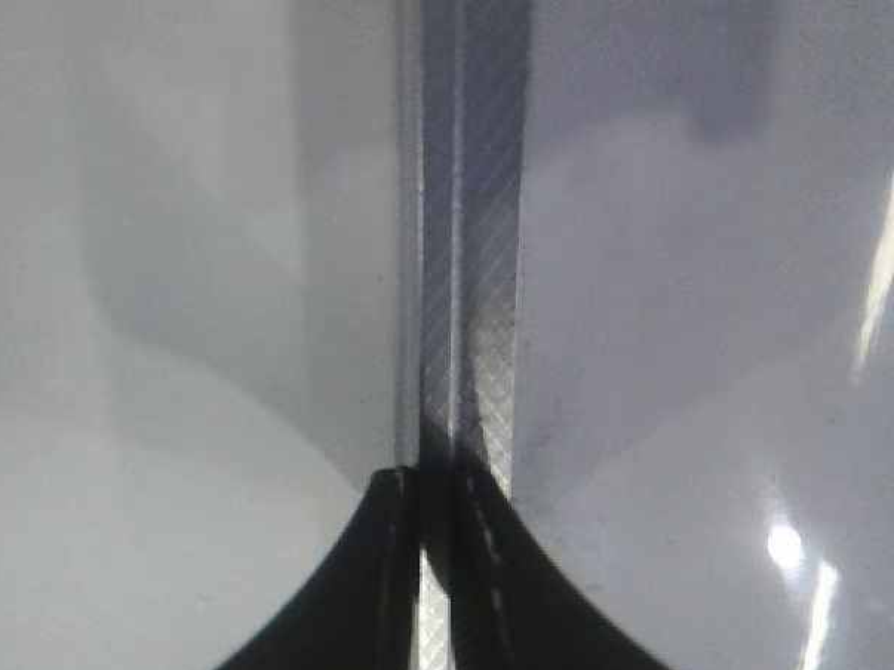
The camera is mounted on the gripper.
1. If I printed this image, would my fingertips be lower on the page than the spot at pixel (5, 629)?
No.
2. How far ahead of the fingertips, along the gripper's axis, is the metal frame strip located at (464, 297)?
0.014 m.
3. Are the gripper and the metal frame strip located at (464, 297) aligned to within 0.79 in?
No.
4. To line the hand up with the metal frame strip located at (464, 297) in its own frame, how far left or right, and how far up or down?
Right by 0.005 m / up by 0.039 m.
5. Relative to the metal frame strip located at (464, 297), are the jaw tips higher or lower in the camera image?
Lower.
